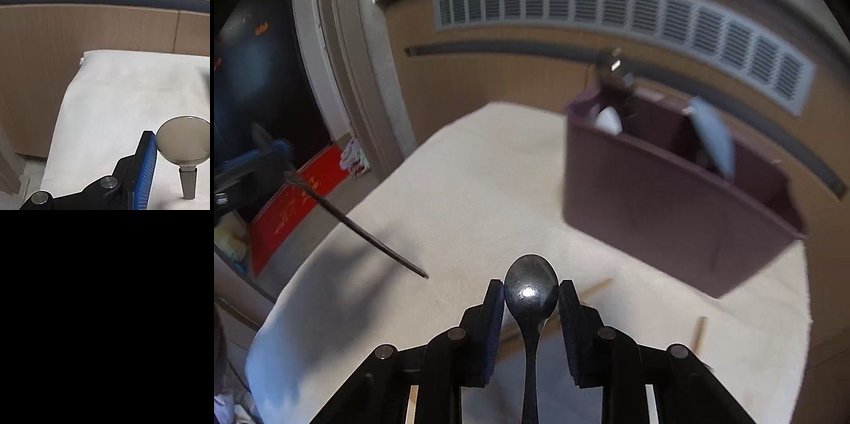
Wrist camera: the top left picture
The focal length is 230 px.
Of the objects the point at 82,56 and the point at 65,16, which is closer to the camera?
the point at 65,16

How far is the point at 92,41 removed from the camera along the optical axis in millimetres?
459

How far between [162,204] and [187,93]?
189 mm

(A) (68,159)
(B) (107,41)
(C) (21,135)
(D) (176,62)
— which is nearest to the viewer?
(A) (68,159)

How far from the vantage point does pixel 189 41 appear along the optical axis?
1.387 feet

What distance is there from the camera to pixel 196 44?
0.424 metres

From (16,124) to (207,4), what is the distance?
61.4 cm

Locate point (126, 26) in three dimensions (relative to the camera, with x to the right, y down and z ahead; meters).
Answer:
(0.037, -0.147, 0.426)

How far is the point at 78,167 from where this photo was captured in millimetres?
274

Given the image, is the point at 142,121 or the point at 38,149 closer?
the point at 142,121

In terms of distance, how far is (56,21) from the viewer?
1.457 feet

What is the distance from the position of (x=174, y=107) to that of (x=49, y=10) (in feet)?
0.999

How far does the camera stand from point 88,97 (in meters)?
0.358

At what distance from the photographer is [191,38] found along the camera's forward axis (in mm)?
418

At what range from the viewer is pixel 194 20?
0.392 m

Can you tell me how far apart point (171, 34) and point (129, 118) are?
0.204m

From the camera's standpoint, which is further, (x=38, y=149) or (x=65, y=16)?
(x=38, y=149)

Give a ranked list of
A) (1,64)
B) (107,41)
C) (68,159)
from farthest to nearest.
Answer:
1. (1,64)
2. (107,41)
3. (68,159)

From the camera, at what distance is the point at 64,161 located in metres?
0.281

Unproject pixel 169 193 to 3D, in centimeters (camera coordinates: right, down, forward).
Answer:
(6.4, 9.8, 23.8)

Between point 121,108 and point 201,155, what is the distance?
0.233 m

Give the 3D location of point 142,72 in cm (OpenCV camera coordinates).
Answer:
(6.4, -5.7, 39.7)

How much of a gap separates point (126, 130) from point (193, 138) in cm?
19.6
